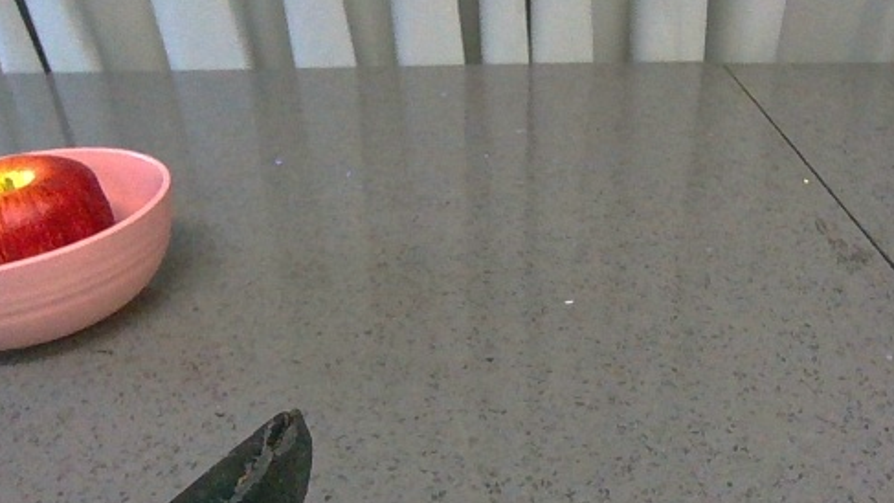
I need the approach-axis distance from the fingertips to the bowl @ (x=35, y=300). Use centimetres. 15.9 cm from the fingertips.
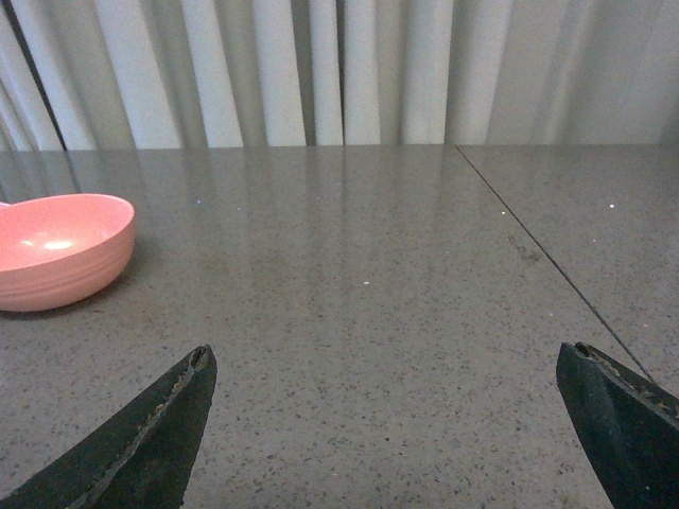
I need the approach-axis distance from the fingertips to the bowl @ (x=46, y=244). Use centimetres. 25.0 cm from the fingertips.
